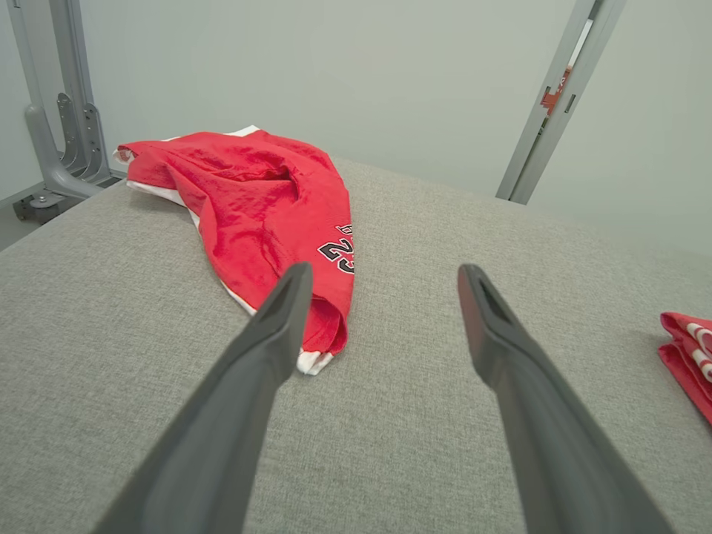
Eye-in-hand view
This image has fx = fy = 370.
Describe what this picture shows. A gripper's two grey fingers reach over a grey fabric-like surface with a crumpled red and white garment on it, another piece of red and white cloth at the right edge, and pale panels and metal framing behind.
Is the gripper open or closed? It is open.
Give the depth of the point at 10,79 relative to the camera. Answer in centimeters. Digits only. 69
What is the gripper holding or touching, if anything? The gripper isn't holding anything.
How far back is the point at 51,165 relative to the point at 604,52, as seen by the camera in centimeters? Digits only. 19
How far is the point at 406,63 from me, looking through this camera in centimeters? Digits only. 69
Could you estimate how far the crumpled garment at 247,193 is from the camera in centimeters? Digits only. 31
